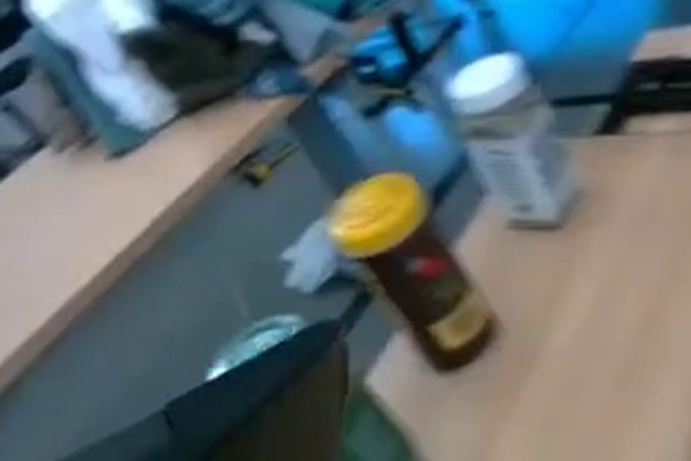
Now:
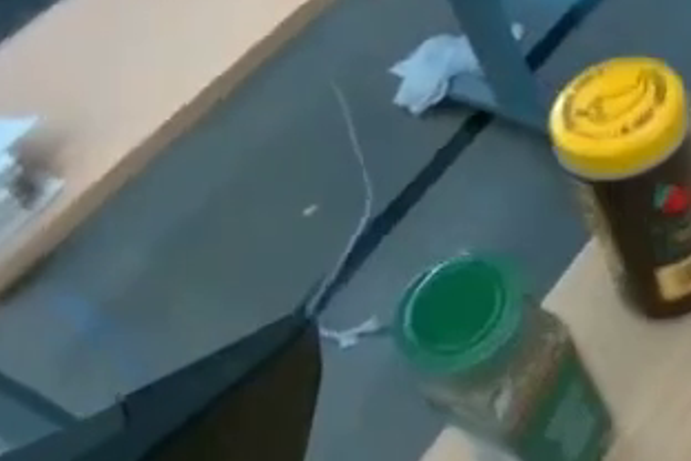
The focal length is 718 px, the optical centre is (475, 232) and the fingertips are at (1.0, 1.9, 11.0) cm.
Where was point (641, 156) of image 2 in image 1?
[391, 233]
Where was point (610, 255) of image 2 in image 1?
[401, 324]
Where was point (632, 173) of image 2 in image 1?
[387, 248]
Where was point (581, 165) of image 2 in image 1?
[353, 248]
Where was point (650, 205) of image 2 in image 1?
[405, 271]
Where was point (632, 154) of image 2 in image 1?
[384, 233]
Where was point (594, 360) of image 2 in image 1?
[397, 410]
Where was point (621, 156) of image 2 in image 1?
[377, 235]
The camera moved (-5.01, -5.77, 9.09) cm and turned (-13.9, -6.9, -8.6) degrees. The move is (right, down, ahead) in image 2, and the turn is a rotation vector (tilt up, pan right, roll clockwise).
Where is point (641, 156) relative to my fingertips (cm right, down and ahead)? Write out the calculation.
Same point in image 1: (391, 233)
Lens distortion: small
Without the rotation = (391, 233) rotated by (13.9, 6.9, 8.6) degrees = (491, 50)
Disparity in x = 491 − 641 = -150 px
Pixels from centre = 491 − 475 = 16 px
Depth = (focal length × move right − pixels from centre × move ahead) ÷ disparity = (718 × (-5.01) − 16 × 9.09) ÷ (-150) = (-3597.18 − 145.44) ÷ (-150) = -3742.62 ÷ (-150) = 25.0 cm
Right of the camera = (x − centre x) × depth ÷ focal length = (641 − 475) × 25.0 ÷ 718 = 5.8 cm
Down from the camera = (y − centre y) × depth ÷ focal length = (156 − 232) × 25.0 ÷ 718 = -2.6 cm
From the fingertips = (right, down, depth) − fingertips = (5.8, -2.6, 25.0) − (1.0, 1.9, 11.0) = (4.8, -4.5, 14.0) cm
Between the fingers? no
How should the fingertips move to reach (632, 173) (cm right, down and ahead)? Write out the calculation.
Same point in image 1: (387, 248)
Lens distortion: small
Without the rotation = (387, 248) rotated by (13.9, 6.9, 8.6) degrees = (485, 65)
Disparity in x = 485 − 632 = -147 px
Pixels from centre = 485 − 475 = 10 px
Depth = (focal length × move right − pixels from centre × move ahead) ÷ disparity = (718 × (-5.01) − 10 × 9.09) ÷ (-147) = (-3597.18 − 90.9) ÷ (-147) = -3688.08 ÷ (-147) = 25.1 cm
Right of the camera = (x − centre x) × depth ÷ focal length = (632 − 475) × 25.1 ÷ 718 = 5.5 cm
Down from the camera = (y − centre y) × depth ÷ focal length = (173 − 232) × 25.1 ÷ 718 = -2.1 cm
From the fingertips = (right, down, depth) − fingertips = (5.5, -2.1, 25.1) − (1.0, 1.9, 11.0) = (4.5, -4.0, 14.1) cm
Between the fingers? no
